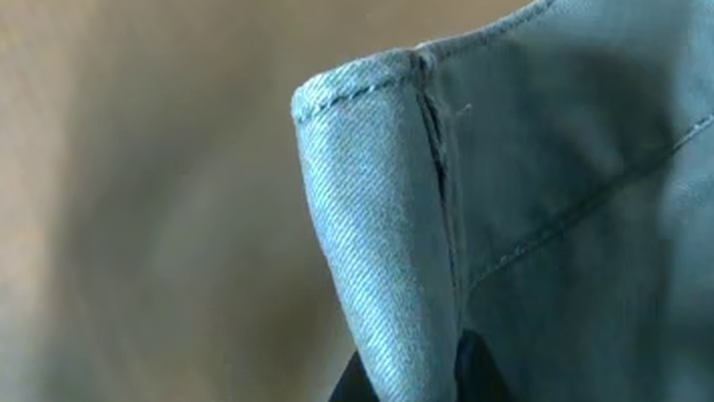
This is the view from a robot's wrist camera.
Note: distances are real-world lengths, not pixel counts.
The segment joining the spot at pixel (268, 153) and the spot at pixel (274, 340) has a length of 4.7 centimeters.
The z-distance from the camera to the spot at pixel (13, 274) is 22.0 centimeters.
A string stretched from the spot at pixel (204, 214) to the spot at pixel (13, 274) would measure 7.9 centimeters.
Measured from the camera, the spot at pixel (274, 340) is 16.7 centimeters away.
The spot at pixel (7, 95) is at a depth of 23.3 centimeters.
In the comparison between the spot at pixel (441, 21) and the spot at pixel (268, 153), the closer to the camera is the spot at pixel (441, 21).
